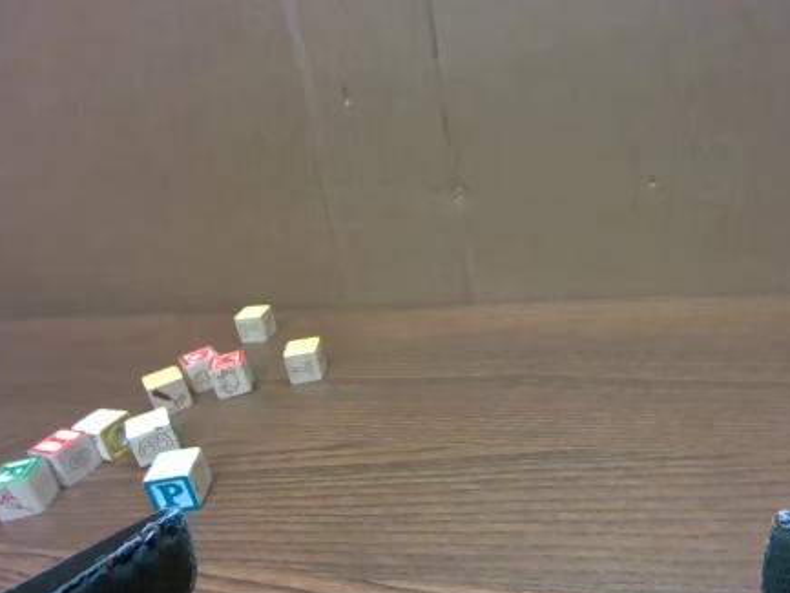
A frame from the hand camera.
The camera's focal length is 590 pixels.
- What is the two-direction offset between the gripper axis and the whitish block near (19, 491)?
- It's 31.6 cm to the left and 20.1 cm down in the gripper's frame.
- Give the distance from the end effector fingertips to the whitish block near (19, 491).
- I estimate 44.9 cm.
